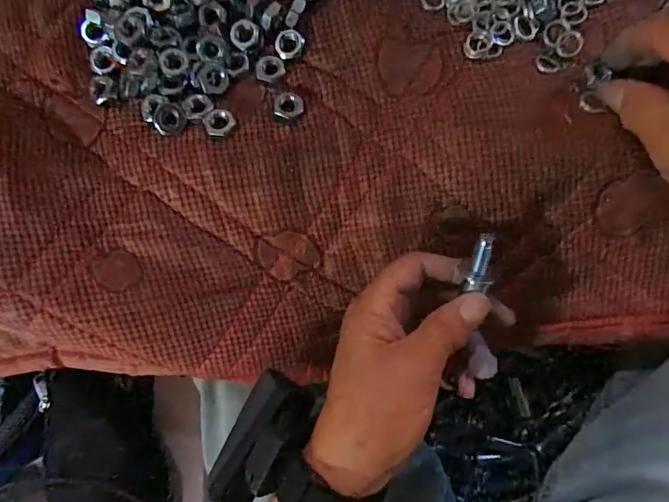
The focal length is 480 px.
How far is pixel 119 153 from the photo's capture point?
268 millimetres

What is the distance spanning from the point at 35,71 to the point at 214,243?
146 mm

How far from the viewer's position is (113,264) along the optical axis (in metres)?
0.258

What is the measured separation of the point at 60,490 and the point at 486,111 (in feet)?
1.570

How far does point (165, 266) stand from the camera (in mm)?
265

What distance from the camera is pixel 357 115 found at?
270 mm

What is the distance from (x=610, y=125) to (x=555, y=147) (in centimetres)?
2.9

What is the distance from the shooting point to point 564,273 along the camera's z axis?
0.290 m

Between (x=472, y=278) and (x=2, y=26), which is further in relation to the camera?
(x=2, y=26)

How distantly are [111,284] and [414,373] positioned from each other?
0.542 ft

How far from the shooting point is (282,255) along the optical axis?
28.4cm

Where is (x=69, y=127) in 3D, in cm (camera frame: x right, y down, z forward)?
(-15.0, -7.0, 27.0)

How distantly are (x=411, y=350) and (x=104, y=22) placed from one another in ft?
0.800

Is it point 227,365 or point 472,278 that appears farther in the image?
point 227,365

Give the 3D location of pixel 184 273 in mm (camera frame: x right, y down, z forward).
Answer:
(-85, 13, 269)

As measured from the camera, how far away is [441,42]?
10.61 inches

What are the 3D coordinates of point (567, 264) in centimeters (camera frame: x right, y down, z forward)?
(13.8, 0.8, 28.7)

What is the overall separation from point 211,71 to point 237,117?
0.100 ft

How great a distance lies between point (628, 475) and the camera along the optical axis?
0.329m

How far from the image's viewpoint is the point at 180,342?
0.900 ft
